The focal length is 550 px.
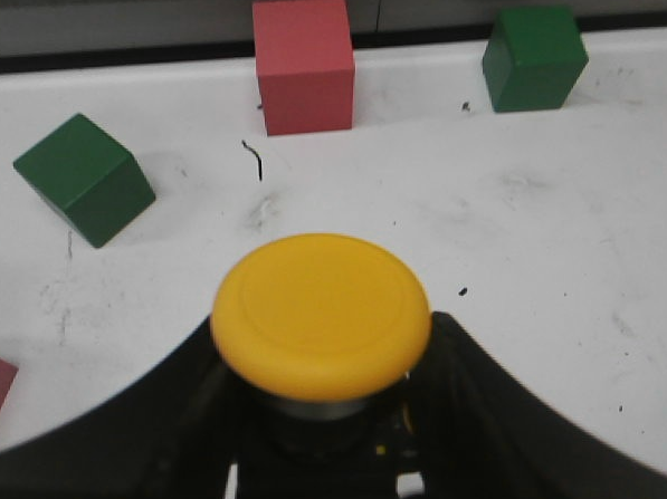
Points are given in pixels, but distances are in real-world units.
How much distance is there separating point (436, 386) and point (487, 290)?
242mm

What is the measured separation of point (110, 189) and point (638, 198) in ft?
1.080

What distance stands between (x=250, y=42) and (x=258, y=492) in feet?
1.201

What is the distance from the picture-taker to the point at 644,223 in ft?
1.145

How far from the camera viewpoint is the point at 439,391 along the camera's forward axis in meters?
0.097

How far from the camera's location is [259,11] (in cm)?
34.0

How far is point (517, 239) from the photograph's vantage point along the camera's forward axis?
34.4 cm

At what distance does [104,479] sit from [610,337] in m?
0.318

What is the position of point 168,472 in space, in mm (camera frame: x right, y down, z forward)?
(-19, 26, 66)

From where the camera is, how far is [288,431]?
9.3 cm

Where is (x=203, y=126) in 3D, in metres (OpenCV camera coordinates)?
(-0.090, -0.085, 0.379)

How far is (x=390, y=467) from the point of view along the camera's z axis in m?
0.103

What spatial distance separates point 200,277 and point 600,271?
242 millimetres

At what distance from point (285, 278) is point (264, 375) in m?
0.020

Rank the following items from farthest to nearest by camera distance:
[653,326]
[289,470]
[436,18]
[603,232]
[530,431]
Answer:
[436,18]
[603,232]
[653,326]
[289,470]
[530,431]

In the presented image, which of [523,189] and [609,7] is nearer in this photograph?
[523,189]

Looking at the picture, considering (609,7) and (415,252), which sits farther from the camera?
(609,7)

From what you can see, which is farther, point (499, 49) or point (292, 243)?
point (499, 49)

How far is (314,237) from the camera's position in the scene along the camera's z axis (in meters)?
0.107

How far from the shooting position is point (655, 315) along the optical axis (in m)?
0.323

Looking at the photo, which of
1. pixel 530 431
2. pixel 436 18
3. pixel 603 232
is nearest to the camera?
pixel 530 431

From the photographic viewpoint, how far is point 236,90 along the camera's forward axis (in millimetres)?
392

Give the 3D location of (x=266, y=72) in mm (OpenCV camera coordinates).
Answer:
(-40, -105, 321)
